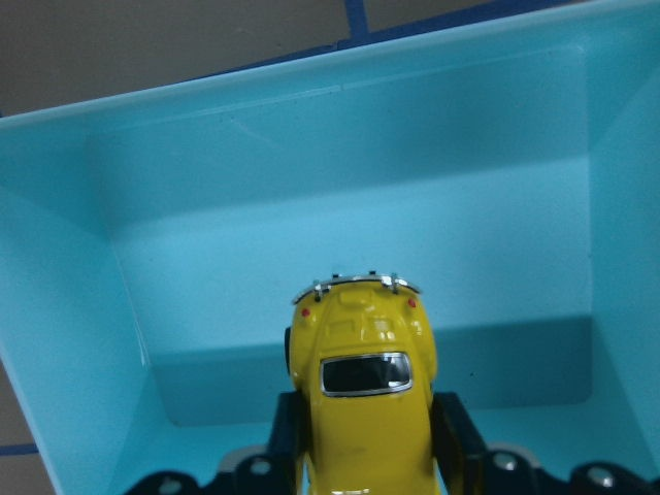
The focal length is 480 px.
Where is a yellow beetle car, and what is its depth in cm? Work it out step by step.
Position in the image: (361, 345)
Edge pixels: (294, 386), (431, 382)
Apparent size = sqrt((431 - 294)^2 + (386 - 382)^2) = 137 px
Actual size: about 4.3 cm
Depth = focal length * actual size / apparent size = 480 * 4.3 / 137 = 15.1 cm
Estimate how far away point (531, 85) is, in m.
0.26
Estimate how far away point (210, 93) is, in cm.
20.1
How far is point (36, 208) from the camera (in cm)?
26.3
